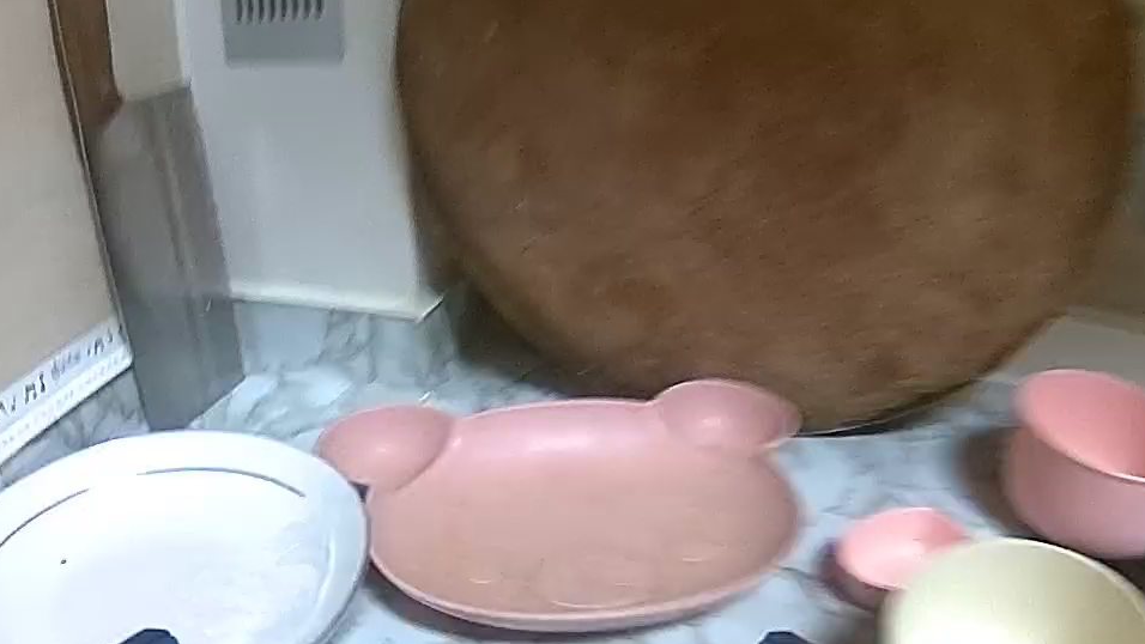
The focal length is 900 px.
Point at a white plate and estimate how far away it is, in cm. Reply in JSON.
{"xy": [222, 541], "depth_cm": 41.9}
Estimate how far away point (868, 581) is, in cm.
35.8
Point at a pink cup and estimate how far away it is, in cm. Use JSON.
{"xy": [1139, 492], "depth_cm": 32.5}
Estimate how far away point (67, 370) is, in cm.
44.9
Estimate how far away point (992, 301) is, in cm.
40.9
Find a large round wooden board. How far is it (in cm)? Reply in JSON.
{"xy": [767, 38], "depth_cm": 37.3}
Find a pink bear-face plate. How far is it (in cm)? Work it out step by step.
Position in the image: (587, 514)
Edge pixels: (371, 529), (793, 494)
Apparent span = sqrt((793 - 371)^2 + (529 - 494)^2) = 423 px
Actual span ≈ 19.4 cm
Distance from the camera = focal length * actual span / apparent span = 900 * 19.4 / 423 = 41.3 cm
